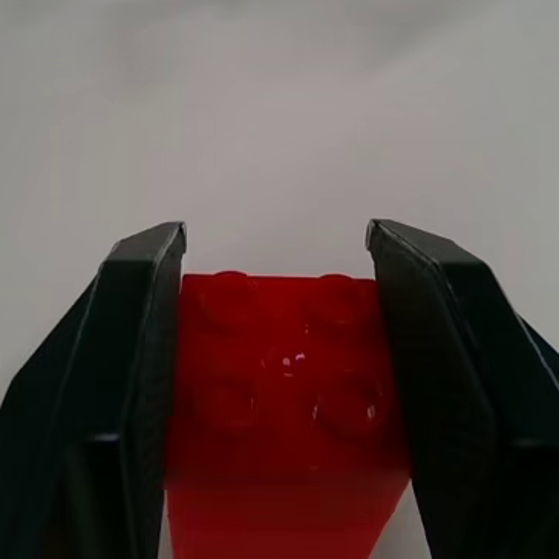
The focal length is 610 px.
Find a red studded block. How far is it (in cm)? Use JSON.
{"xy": [288, 467], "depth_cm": 7.3}
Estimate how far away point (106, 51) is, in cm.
21.3
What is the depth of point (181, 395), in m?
0.078
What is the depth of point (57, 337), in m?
0.066
